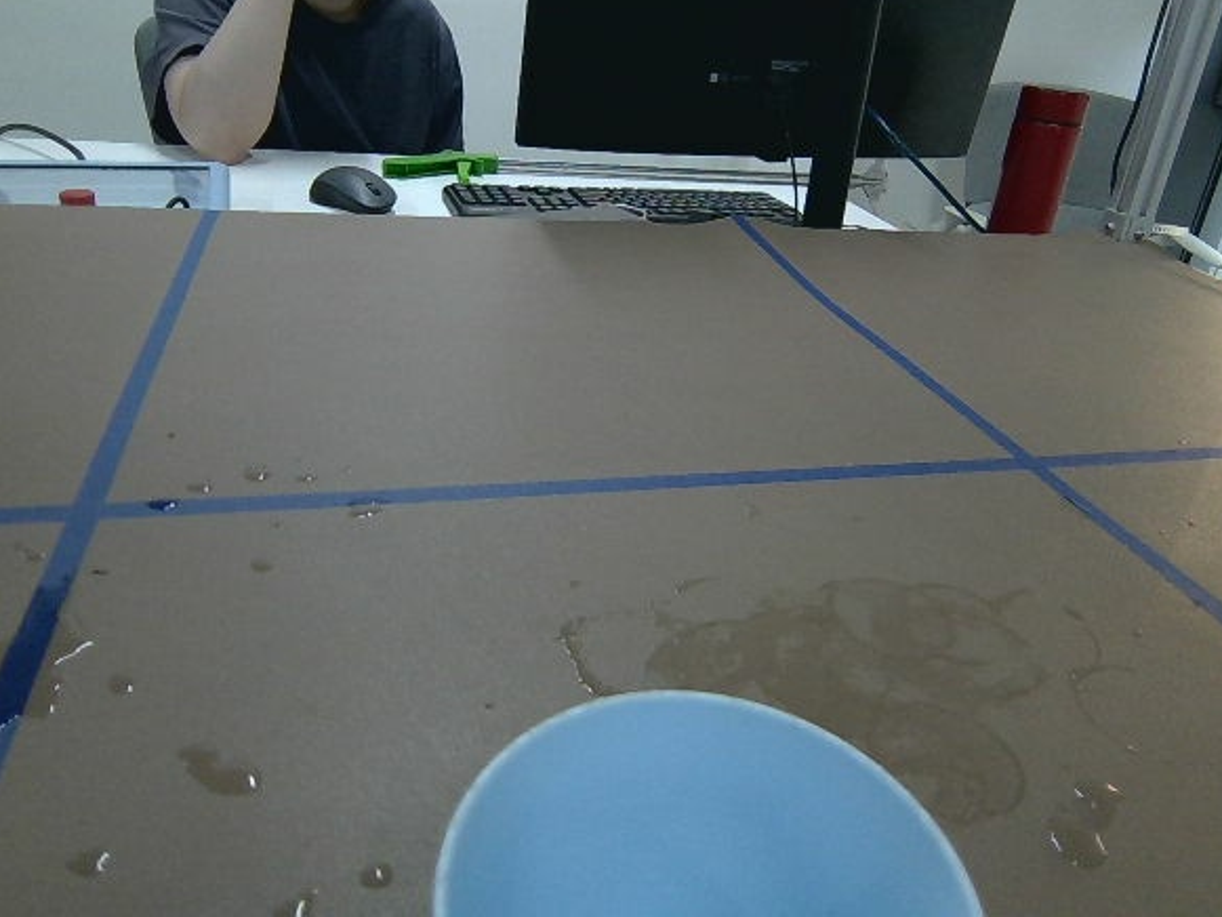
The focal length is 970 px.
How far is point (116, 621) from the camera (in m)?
0.30
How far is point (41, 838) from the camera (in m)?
0.23
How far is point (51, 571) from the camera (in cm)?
31.6
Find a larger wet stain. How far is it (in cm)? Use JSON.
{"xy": [897, 665], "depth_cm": 31.7}
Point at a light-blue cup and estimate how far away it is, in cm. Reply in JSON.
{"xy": [644, 802], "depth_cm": 18.0}
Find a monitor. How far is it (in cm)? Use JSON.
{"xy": [705, 32], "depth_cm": 85.2}
